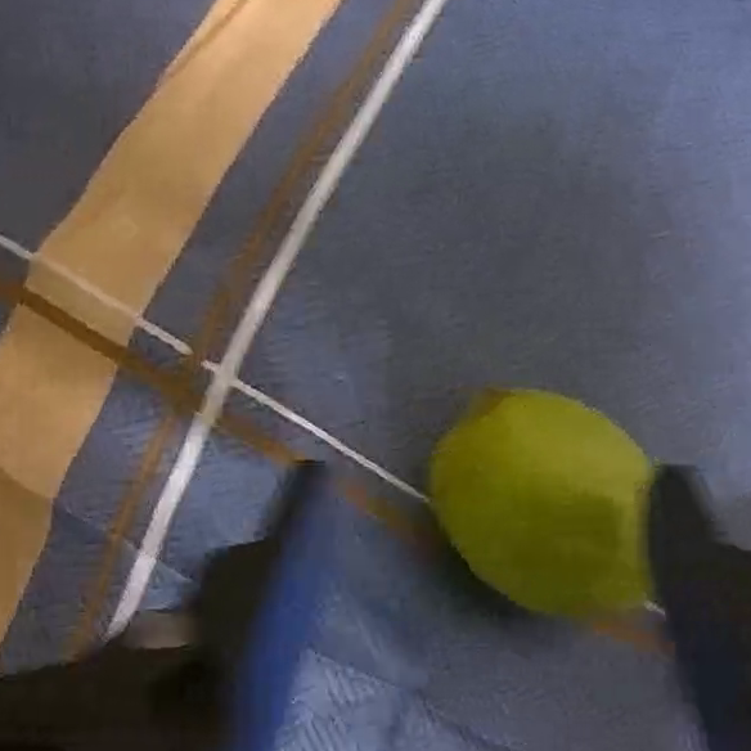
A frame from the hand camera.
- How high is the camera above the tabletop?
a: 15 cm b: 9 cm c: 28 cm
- a
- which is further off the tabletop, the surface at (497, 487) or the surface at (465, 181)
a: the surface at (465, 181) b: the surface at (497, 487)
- b
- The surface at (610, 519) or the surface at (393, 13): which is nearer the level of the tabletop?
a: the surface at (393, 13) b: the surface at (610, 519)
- a
